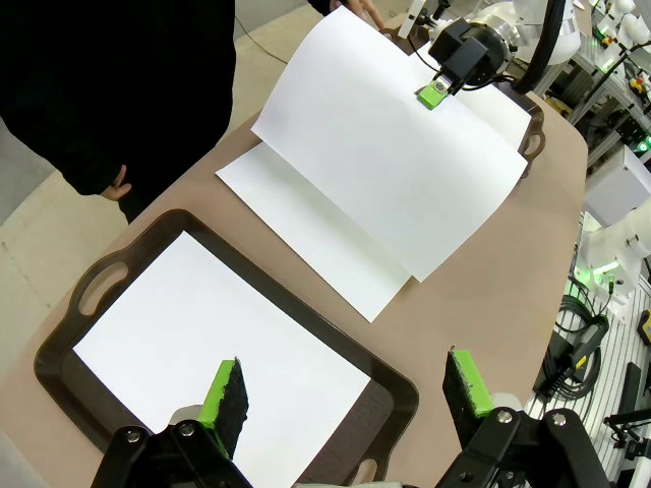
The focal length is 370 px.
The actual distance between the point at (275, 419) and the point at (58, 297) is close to 125.2 centimeters.
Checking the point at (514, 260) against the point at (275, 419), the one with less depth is the point at (275, 419).
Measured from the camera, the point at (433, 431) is 41.6 centimeters away.
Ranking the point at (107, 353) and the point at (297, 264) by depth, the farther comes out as the point at (297, 264).
